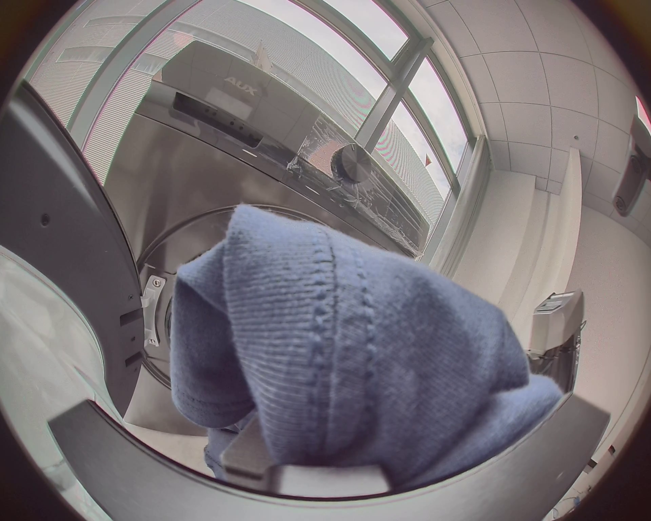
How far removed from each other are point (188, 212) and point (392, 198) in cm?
32.5

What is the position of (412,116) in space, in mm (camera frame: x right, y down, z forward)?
(758, -1258, 1166)

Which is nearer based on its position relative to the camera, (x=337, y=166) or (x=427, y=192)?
(x=337, y=166)

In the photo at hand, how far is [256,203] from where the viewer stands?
0.210 m

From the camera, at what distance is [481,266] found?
184.5 centimetres

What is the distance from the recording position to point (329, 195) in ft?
0.803

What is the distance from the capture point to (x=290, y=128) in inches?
7.32

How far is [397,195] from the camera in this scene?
0.319 metres

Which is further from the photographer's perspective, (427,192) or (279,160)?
(427,192)

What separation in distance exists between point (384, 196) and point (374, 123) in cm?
103.9

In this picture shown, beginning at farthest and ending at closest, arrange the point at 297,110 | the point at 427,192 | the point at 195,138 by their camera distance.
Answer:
the point at 427,192, the point at 297,110, the point at 195,138

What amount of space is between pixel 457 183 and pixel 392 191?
230.0cm

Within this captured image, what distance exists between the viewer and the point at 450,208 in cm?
183.9

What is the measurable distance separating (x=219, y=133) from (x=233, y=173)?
0.170ft

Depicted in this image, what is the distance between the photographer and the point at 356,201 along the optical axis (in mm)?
266

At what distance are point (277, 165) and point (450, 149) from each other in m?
2.357

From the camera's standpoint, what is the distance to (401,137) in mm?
1212

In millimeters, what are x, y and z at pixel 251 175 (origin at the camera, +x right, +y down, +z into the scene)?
(-91, -103, 193)

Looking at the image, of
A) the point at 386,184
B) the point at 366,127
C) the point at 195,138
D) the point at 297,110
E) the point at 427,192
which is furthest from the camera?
the point at 427,192

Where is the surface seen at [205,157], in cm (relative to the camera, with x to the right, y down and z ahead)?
(-13.8, -11.9, 16.0)

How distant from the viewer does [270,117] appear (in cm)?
16.9

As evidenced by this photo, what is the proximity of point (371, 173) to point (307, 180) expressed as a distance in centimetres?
11.9

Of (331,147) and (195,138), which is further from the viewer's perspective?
(331,147)
